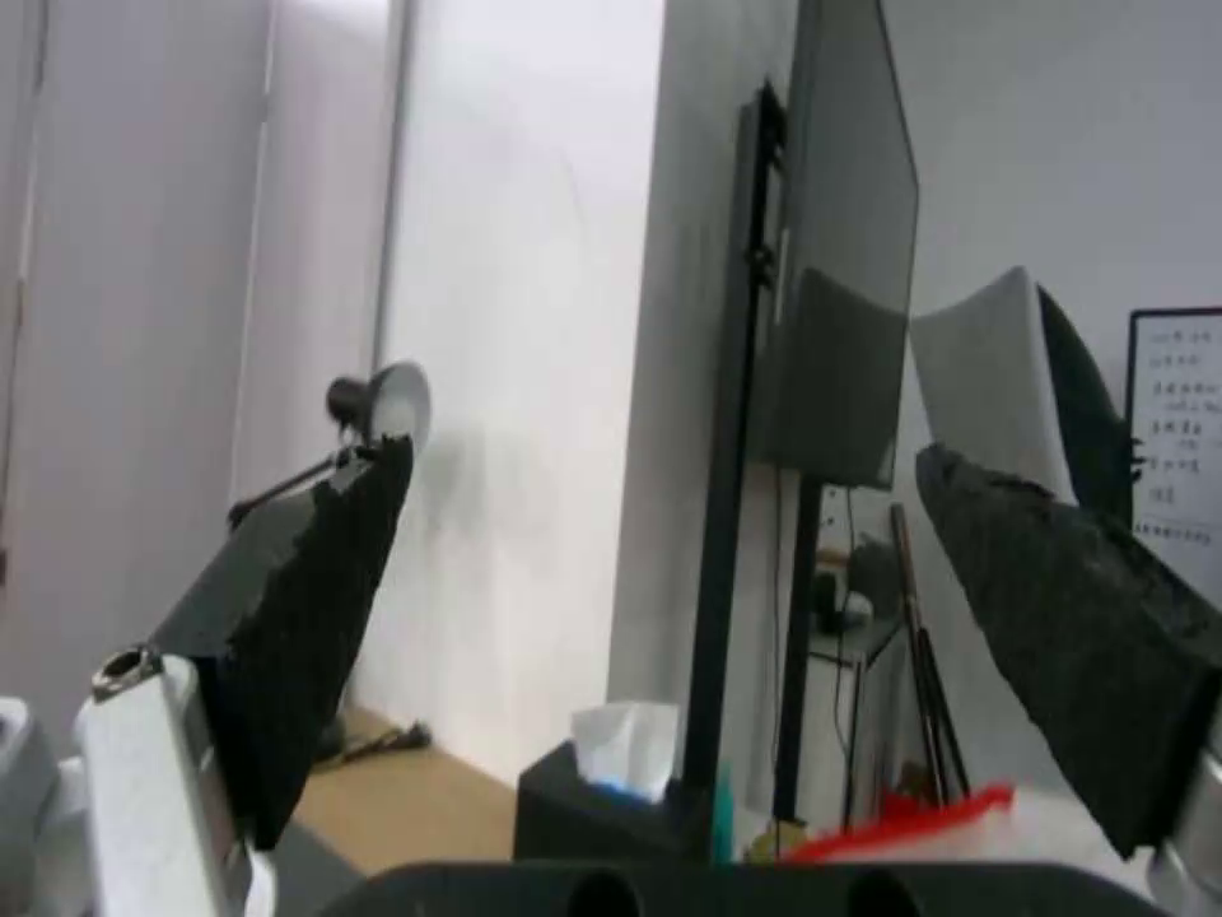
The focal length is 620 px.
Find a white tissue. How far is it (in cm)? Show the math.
Position in the image: (621, 740)
Edges: (575, 748), (674, 753)
Size in pixels = √((674 - 575)² + (753 - 748)²) = 99 px
True size ≈ 11.9 cm
Depth = focal length · true size / size in pixels = 620 · 11.9 / 99 = 74.5 cm
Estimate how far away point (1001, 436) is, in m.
1.384
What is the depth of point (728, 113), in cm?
103.4
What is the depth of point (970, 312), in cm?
144.9
